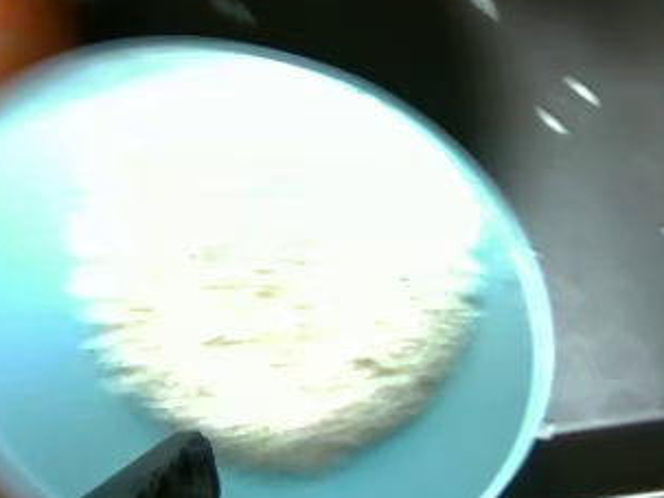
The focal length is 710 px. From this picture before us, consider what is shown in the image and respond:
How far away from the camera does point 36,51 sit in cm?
15.1

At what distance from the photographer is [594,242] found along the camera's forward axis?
166 mm

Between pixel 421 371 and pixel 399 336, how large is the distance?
11 millimetres

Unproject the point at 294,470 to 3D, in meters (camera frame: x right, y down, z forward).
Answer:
(-0.009, 0.055, 0.186)

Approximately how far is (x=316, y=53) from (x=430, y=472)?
0.097m

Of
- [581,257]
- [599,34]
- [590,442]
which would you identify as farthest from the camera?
[590,442]

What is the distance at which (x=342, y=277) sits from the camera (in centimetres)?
16.8

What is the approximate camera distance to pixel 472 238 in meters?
0.160

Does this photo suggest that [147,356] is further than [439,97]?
Yes

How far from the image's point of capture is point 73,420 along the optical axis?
176 mm

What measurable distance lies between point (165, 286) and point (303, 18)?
69 mm

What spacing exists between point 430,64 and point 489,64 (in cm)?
1.3

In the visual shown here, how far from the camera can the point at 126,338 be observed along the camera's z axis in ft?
0.593

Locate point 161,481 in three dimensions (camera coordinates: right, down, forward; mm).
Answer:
(-18, 26, 84)

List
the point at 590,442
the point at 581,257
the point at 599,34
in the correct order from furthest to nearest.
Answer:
1. the point at 590,442
2. the point at 581,257
3. the point at 599,34

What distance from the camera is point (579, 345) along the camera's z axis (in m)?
0.178

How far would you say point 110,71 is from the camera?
0.413 ft

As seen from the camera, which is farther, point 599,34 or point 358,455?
point 358,455

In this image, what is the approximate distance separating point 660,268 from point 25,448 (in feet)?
0.491

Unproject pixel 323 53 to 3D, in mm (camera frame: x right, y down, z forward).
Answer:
(-2, -43, 159)

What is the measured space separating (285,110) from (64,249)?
0.057 meters

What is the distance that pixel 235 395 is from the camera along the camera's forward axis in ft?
0.602

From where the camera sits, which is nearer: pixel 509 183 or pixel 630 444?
pixel 509 183
